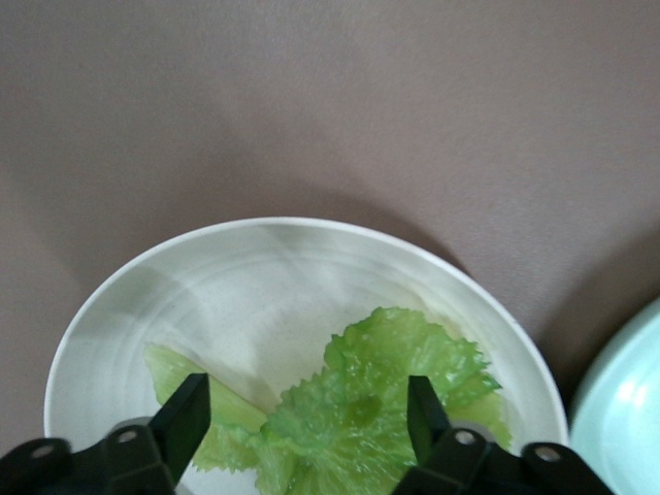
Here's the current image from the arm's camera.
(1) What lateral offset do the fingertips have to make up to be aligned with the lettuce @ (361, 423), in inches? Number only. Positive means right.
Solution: 1
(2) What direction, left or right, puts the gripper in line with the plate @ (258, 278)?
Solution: left
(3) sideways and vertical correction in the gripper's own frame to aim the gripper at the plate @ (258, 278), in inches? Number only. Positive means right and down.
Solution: (-1, -2)
